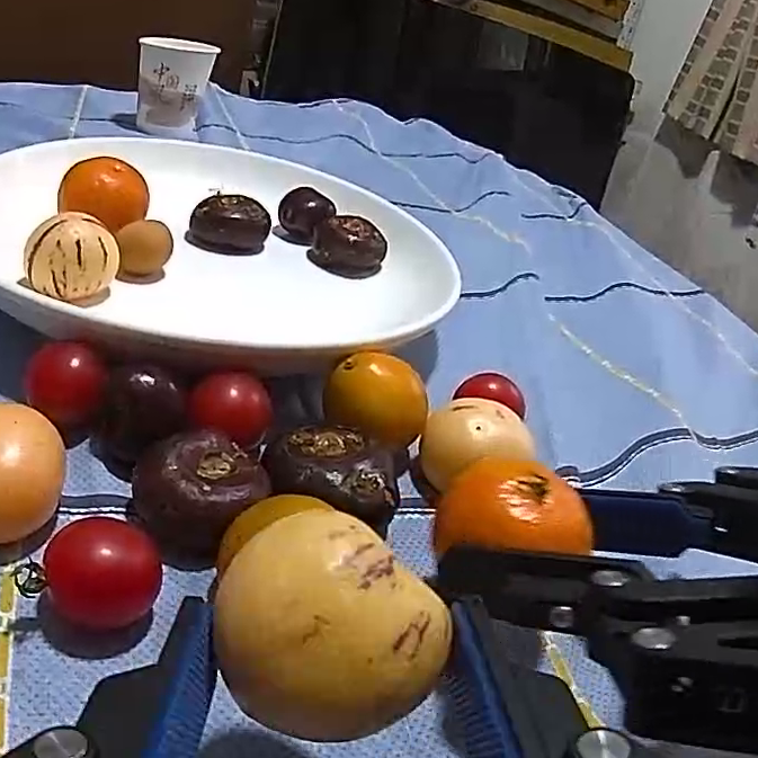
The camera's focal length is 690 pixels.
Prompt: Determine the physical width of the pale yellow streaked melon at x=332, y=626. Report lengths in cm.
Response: The pale yellow streaked melon at x=332, y=626: about 4.0cm.

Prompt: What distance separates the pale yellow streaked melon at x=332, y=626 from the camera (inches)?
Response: I'd say 4.1in.

